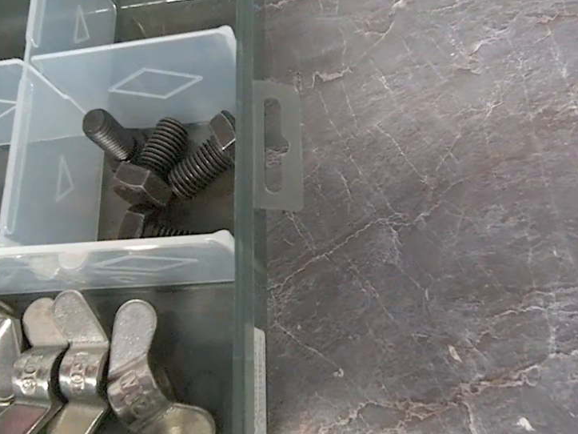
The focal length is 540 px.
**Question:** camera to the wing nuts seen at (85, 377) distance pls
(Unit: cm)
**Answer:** 18.8

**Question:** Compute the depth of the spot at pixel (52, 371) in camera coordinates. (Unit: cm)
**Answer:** 19.2

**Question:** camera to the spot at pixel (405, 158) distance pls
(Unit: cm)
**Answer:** 21.1

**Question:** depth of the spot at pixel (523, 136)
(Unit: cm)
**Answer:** 20.5

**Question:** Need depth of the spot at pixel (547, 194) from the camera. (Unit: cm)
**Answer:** 19.7

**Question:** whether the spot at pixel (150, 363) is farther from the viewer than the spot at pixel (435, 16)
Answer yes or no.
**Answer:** no

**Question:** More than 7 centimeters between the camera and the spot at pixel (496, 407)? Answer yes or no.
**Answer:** yes

